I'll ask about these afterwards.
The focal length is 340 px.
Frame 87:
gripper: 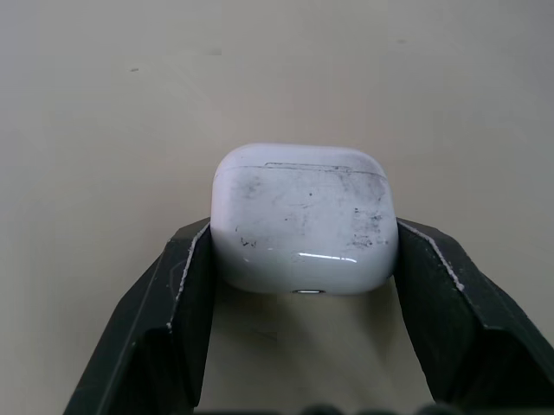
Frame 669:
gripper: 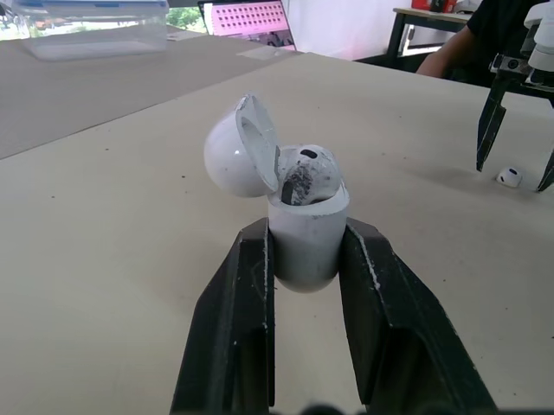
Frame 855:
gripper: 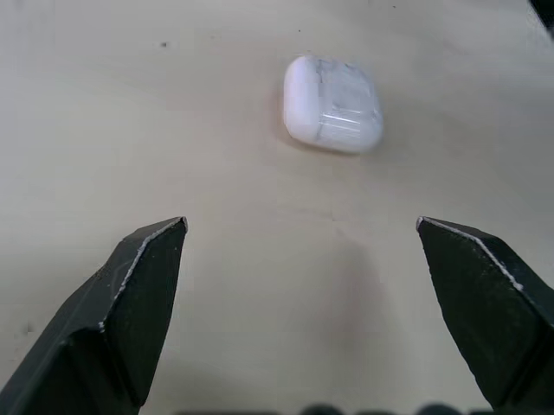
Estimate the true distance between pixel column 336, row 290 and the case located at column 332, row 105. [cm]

7.7 centimetres

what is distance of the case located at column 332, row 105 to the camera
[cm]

14.3 centimetres

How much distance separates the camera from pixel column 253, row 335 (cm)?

9.5 centimetres

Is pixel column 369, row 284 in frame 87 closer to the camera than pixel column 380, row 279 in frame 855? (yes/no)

yes

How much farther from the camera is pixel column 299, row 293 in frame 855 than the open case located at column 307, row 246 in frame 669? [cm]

2.9 centimetres

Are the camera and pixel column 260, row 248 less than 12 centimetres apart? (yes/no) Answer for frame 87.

yes

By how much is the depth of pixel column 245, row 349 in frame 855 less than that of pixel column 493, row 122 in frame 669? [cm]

16.1 centimetres

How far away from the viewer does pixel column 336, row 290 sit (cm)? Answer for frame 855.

11.0 centimetres

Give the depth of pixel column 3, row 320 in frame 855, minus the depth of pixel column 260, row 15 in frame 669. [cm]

-94.5 centimetres

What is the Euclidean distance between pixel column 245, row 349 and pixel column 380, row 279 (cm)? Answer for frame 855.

5.1 centimetres

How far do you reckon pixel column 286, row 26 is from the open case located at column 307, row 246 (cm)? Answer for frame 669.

117.9 centimetres

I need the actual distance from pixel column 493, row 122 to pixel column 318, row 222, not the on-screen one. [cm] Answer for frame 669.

24.3 centimetres

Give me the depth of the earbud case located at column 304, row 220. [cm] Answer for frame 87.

8.3 centimetres

